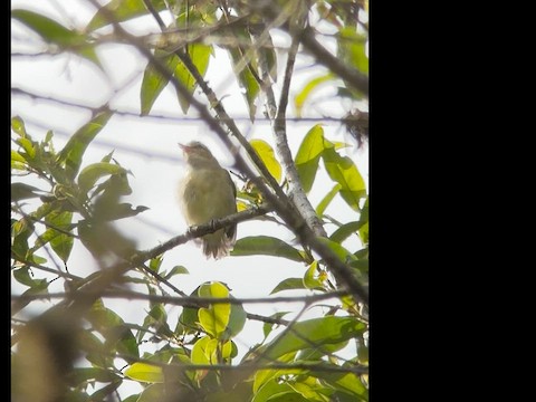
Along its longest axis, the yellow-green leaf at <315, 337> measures 9.7 centimeters.
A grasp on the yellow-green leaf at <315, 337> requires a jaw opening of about 3.3 centimeters.
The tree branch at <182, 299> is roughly 0.8 centimeters across.
